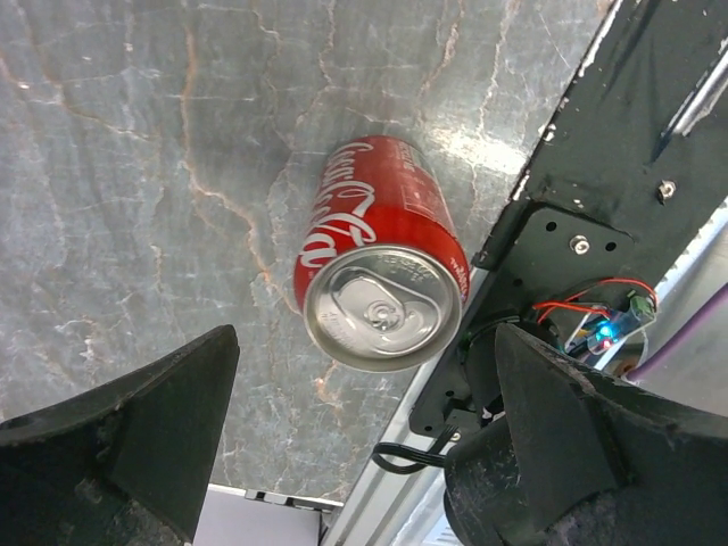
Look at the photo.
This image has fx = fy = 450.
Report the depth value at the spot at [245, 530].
43.2 centimeters
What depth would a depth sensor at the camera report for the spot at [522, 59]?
21.4 centimeters
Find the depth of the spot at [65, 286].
28.0 centimeters
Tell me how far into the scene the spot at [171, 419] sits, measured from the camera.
9.8 centimeters
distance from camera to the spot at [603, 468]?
7.8 centimeters
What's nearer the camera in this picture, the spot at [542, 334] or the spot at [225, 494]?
the spot at [542, 334]
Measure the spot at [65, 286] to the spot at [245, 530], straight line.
29.7 centimeters
